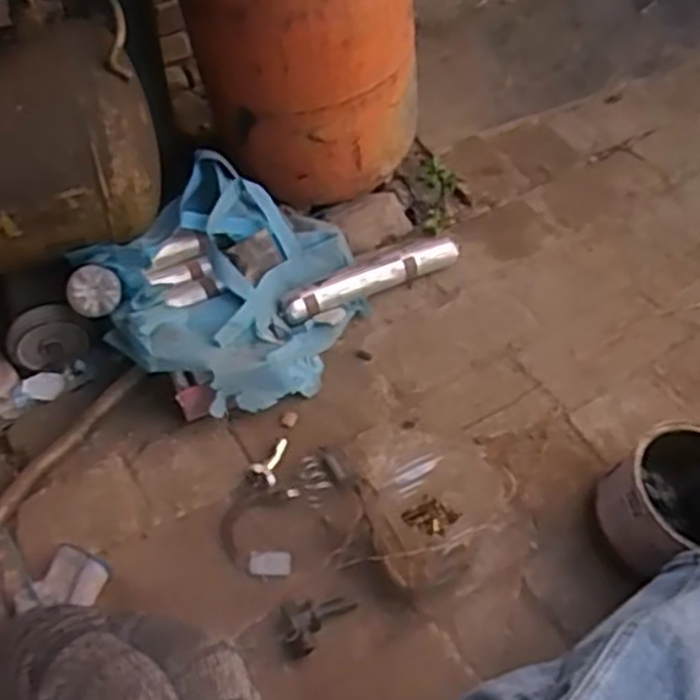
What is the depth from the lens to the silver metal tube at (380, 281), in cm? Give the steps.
Edges: (280, 317), (455, 242)
Actual span across the view ≈ 27.1 cm
Apparent span = √((455 − 280)² + (317 − 242)²) = 190 px
Focal length ≈ 800 px
Depth = focal length × actual span ÷ apparent span = 800 × 27.1 ÷ 190 = 114.1 cm
